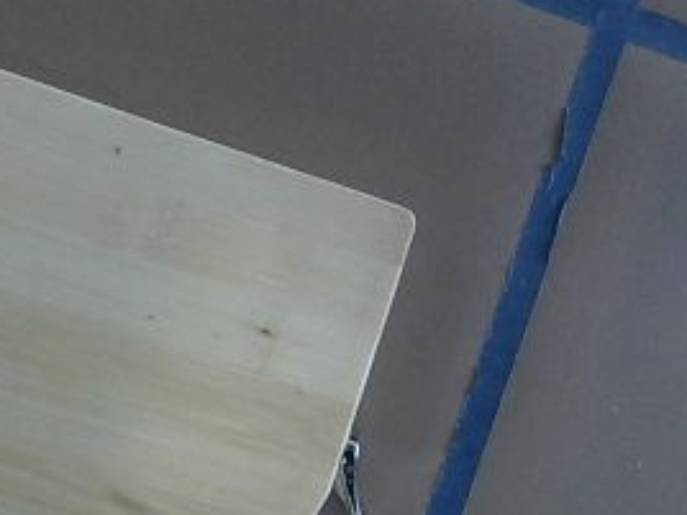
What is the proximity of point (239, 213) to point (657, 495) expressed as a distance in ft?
0.479

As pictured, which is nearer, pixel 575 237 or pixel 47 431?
pixel 47 431

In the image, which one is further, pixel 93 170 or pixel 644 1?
pixel 644 1

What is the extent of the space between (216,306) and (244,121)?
2.08 inches

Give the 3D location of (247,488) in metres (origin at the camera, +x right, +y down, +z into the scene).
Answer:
(-0.026, 0.063, 0.321)

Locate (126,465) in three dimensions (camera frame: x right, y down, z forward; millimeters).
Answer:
(-59, 56, 318)

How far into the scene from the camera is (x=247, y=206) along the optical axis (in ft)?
1.063

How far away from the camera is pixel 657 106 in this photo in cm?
34.3

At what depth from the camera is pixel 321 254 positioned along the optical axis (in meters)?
0.325

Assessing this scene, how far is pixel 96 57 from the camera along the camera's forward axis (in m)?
0.333

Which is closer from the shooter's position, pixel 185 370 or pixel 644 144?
pixel 185 370

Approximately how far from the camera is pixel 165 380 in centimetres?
32.0

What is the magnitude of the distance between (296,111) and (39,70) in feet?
0.231

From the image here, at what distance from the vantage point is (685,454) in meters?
0.341

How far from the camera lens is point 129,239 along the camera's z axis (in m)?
0.321

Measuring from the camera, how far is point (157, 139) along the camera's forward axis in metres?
0.324

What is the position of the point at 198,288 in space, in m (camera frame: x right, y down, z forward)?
(-0.039, 0.008, 0.321)

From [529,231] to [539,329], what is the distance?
0.028 metres

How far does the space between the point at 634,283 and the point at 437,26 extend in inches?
3.62

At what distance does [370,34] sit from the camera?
0.338 metres

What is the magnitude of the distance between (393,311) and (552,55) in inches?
3.36
